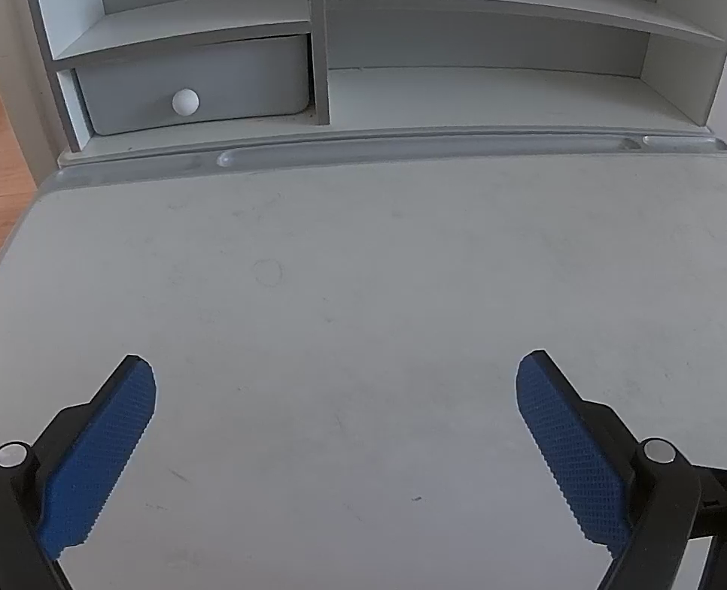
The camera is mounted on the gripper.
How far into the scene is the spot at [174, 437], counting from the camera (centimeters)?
Roughly 21.1cm.

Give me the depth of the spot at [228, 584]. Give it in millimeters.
Depth: 166mm.

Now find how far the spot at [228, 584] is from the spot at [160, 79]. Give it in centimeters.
About 40.1cm, straight-line.

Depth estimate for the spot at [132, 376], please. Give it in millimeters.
Around 96mm.

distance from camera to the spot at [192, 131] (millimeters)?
398mm from the camera.

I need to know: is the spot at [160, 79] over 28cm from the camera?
yep

